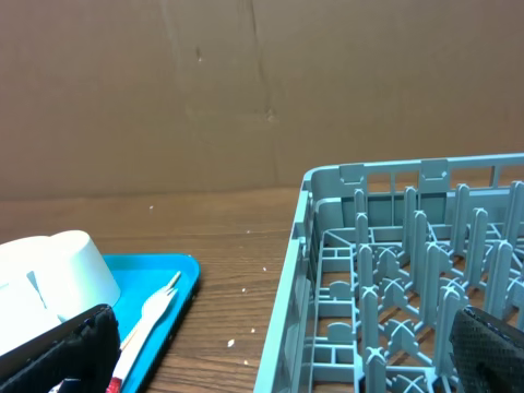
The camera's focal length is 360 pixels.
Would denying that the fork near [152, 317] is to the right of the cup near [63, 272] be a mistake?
Yes.
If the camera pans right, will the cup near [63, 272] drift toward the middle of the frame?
No.
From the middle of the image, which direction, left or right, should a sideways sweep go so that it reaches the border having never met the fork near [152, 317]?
Right.
